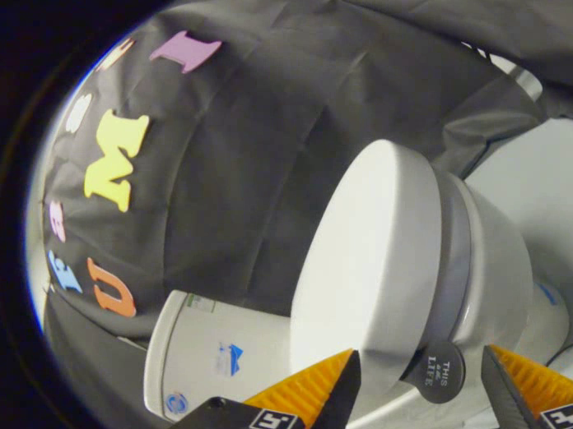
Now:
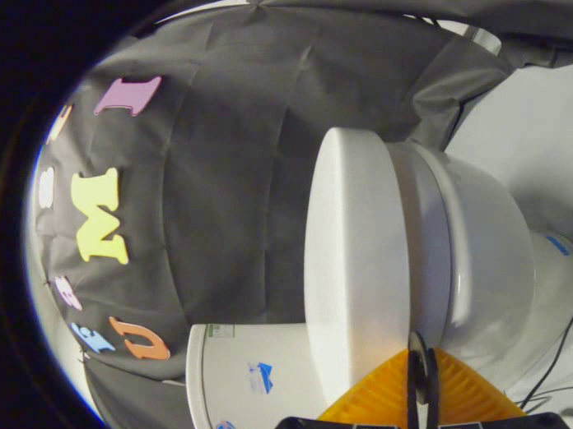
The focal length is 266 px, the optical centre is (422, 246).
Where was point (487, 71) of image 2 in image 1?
[522, 115]
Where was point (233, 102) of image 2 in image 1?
[278, 87]
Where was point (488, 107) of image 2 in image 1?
[512, 151]
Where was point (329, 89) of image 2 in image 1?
[370, 98]
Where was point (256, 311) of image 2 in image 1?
[237, 295]
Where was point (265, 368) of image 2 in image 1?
[236, 351]
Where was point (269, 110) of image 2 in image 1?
[309, 105]
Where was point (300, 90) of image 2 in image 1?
[343, 93]
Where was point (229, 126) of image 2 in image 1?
[266, 110]
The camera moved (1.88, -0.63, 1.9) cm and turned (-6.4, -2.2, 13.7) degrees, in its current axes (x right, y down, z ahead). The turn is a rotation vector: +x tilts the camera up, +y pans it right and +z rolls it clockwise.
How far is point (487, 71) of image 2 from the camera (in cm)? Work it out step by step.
Match in image 1: (522, 115)
Lens distortion: too large to triangulate
Depth by eye ~ 70.2 cm
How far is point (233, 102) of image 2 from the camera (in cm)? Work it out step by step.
Match in image 1: (278, 87)
Lens distortion: too large to triangulate
Depth by eye ~ 53.5 cm
